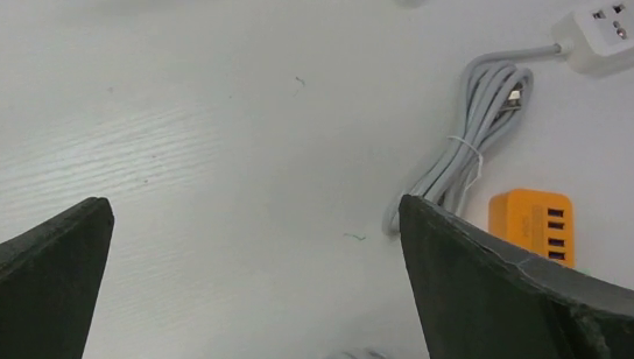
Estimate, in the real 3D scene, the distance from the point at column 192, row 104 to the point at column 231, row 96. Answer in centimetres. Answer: 3.3
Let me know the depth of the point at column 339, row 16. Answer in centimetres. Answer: 44.1
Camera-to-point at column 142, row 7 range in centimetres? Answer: 41.9
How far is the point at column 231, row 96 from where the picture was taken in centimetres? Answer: 41.3
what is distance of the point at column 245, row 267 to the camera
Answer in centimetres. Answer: 38.7
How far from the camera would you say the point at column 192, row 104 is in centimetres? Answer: 40.7
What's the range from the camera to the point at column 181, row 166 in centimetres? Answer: 39.6
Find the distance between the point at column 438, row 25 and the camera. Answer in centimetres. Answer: 45.2
